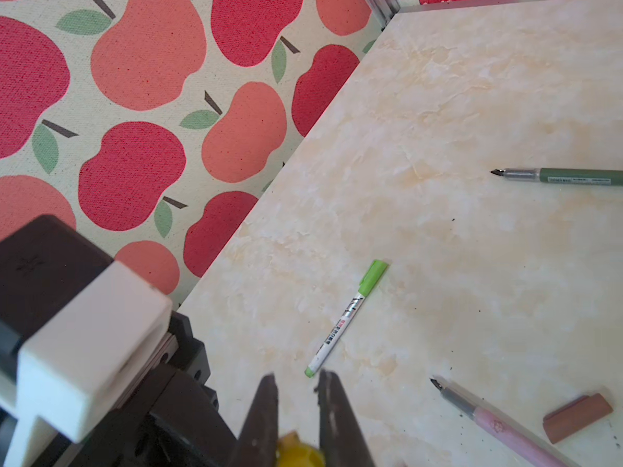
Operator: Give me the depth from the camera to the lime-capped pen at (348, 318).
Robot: approx. 39.3 cm
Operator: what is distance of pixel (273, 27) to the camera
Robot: approx. 58.0 cm
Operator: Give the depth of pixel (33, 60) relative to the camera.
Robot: approx. 43.6 cm
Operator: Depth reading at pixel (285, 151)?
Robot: approx. 68.4 cm
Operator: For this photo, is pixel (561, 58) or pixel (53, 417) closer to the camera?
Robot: pixel (53, 417)
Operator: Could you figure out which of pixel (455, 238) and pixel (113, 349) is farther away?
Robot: pixel (455, 238)
